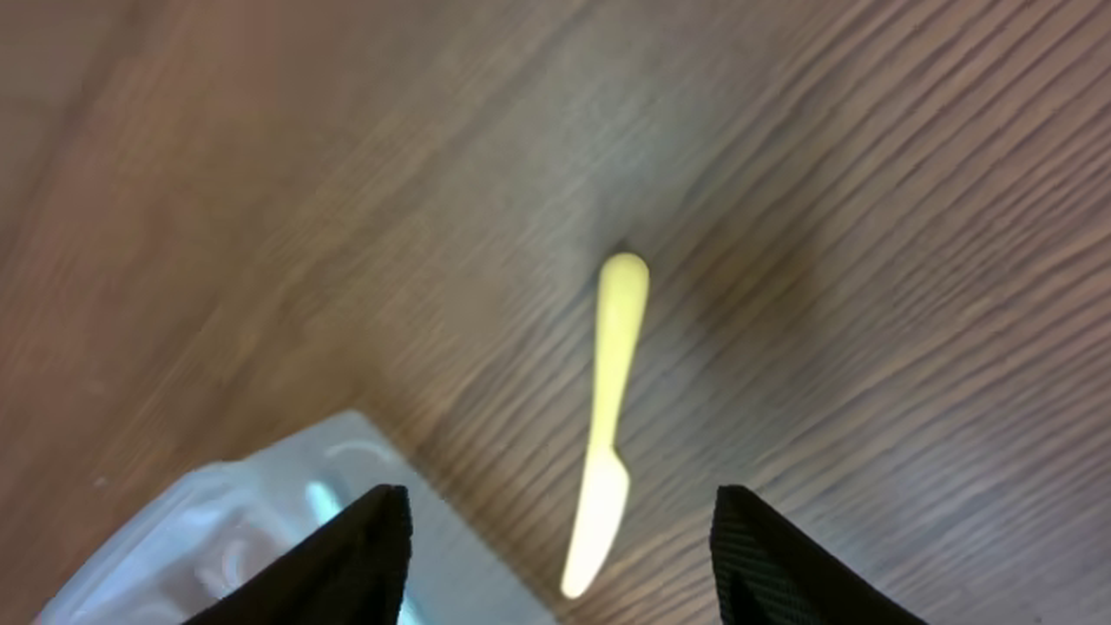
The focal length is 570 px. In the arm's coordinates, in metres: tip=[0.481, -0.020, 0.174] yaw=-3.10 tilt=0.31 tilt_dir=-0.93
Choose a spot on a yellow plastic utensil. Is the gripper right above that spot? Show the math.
Yellow plastic utensil: pixel (622, 285)
Going straight down, the gripper lands at: (619, 321)
Offset right in the picture ≈ 0.001 m
Offset up in the picture ≈ 0.017 m
Picture right, in the arm's axes = (cos(yaw), sin(yaw)) = (cos(-3.10), sin(-3.10)) = (-0.999, -0.042)
Picture up, in the arm's axes = (-sin(yaw), cos(yaw)) = (0.042, -0.999)
Move = offset right · picture right + offset up · picture up = 0.001 · (-0.999, -0.042) + 0.017 · (0.042, -0.999) = (0.000, -0.017) m
Goal = tip + move = (0.481, -0.020) + (0.000, -0.017) = (0.481, -0.037) m
Length of the move = √(0.000² + (-0.017)²) = 0.017 m
Lined up (within 0.02 m)? 0.017 < 0.02, so yes
